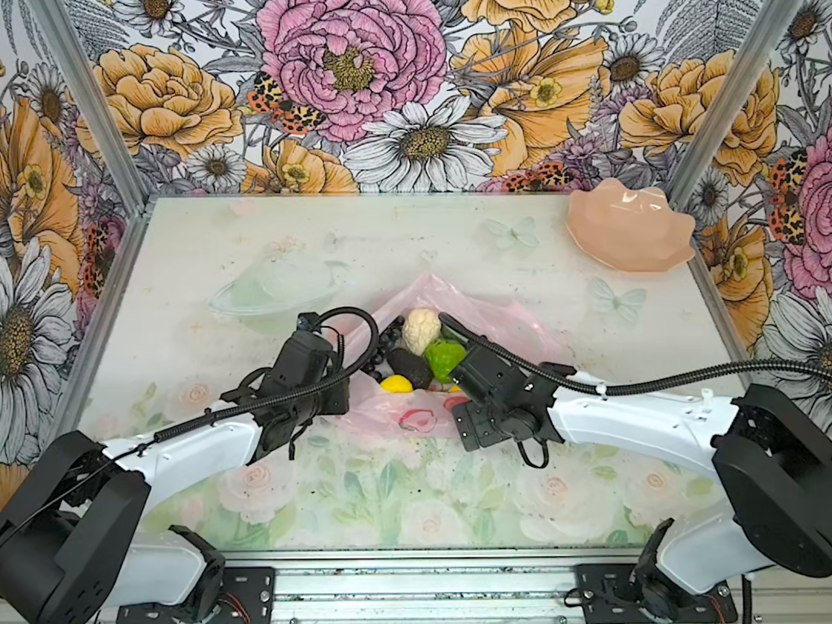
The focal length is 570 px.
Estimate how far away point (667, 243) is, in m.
1.132
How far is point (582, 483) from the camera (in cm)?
85.9
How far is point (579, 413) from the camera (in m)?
0.583
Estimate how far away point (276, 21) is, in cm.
97.2
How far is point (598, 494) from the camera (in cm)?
84.6
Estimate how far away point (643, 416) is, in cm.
53.1
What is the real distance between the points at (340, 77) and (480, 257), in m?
0.446
